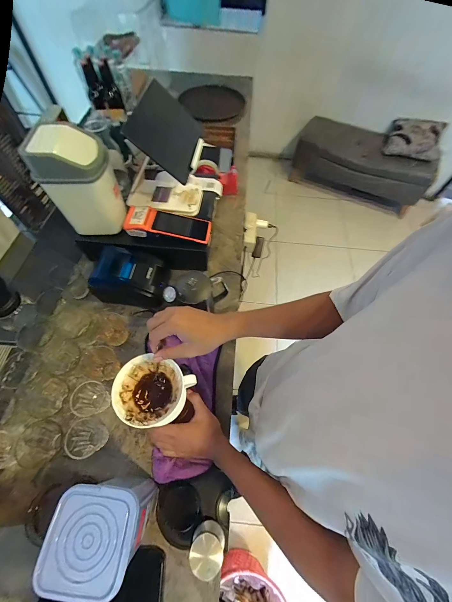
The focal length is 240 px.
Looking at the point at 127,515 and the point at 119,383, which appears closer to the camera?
the point at 127,515

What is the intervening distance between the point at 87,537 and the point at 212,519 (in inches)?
9.46

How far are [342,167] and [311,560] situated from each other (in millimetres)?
2467

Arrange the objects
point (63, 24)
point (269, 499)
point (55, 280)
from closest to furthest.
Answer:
point (269, 499)
point (55, 280)
point (63, 24)

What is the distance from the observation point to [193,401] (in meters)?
0.499

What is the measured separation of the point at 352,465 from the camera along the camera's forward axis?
21.2 centimetres

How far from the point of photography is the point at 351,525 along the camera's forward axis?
0.211 metres

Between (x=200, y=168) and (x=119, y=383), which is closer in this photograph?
(x=119, y=383)

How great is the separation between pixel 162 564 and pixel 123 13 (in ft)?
5.620

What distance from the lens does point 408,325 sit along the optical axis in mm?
211

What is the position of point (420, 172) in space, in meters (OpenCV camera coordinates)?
(1.654, -1.094, 2.045)

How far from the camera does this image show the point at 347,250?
208.2cm

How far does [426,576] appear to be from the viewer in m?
0.154

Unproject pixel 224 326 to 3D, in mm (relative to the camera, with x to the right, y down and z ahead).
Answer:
(-2, 42, 406)

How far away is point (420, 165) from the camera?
200.9 centimetres

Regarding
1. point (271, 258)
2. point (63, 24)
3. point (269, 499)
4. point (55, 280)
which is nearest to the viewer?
point (269, 499)

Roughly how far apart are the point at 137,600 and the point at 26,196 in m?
0.984

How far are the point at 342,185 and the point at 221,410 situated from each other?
7.847ft

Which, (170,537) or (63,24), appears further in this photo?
(63,24)

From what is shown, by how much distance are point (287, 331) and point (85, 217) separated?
0.554 metres

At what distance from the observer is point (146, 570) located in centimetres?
41.7

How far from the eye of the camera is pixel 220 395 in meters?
0.551

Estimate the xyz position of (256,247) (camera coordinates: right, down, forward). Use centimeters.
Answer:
(10.9, -19.1, 85.2)
